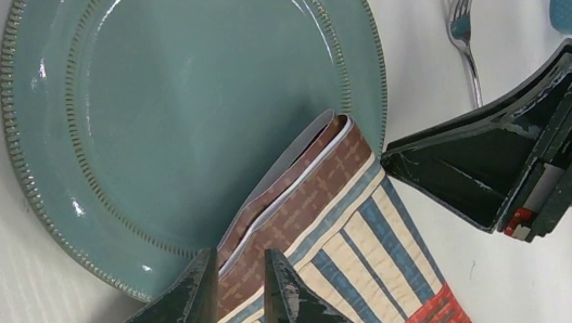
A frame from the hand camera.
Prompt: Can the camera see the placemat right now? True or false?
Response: True.

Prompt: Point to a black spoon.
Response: Black spoon not visible.

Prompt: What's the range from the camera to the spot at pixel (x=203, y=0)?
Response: Approximately 9.7 inches.

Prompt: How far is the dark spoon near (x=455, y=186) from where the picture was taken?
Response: No dark spoon in this image.

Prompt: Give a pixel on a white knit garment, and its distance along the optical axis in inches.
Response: Not in the image.

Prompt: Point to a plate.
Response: (x=180, y=97)

